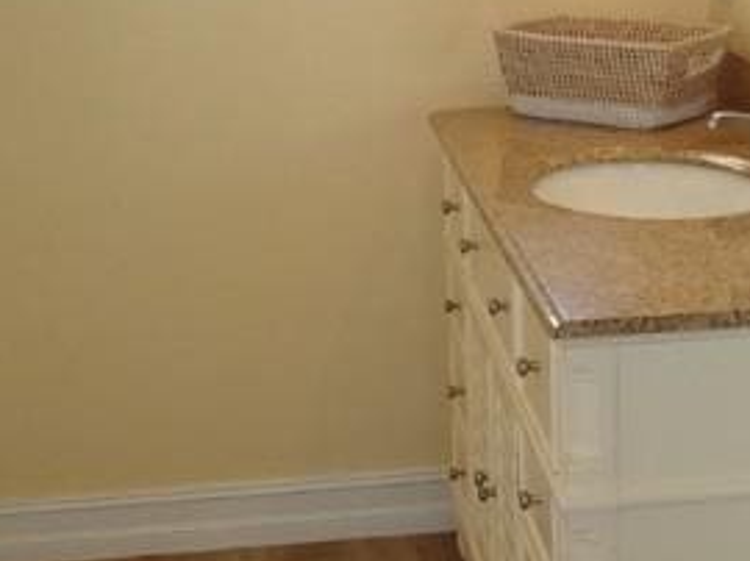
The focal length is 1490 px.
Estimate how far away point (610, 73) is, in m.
2.459
